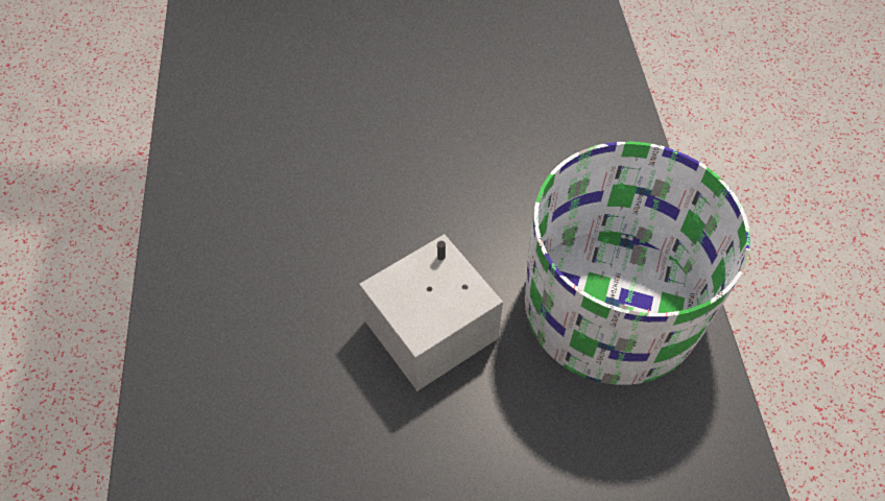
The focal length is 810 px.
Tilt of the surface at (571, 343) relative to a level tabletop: 88°
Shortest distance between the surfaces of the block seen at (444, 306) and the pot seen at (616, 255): 1.1 inches
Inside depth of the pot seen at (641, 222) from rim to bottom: 5.0 inches
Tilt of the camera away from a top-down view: 34°
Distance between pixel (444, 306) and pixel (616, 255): 7.9 inches
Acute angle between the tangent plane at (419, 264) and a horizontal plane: 0°
